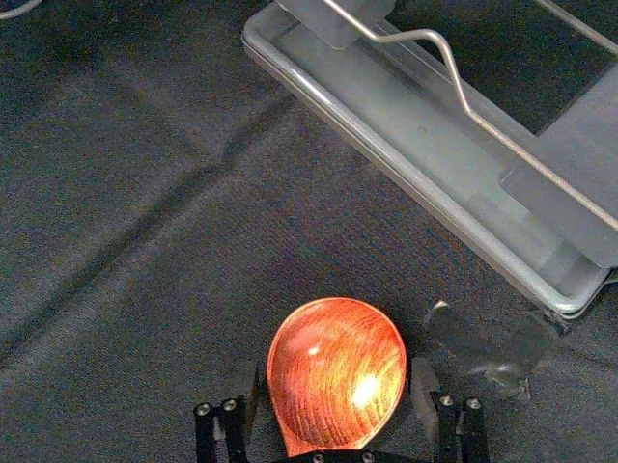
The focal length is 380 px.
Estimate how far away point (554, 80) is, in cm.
23.0
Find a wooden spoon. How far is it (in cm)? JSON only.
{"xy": [335, 370], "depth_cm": 17.5}
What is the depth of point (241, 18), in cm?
25.0
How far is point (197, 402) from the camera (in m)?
0.192
